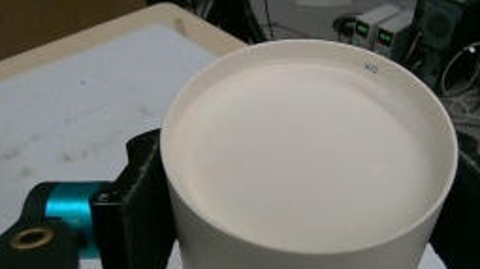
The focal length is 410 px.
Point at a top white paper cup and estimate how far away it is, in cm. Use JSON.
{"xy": [305, 226], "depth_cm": 7.8}
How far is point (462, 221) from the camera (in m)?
0.09
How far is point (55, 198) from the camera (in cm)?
8.4
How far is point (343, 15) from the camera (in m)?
2.08
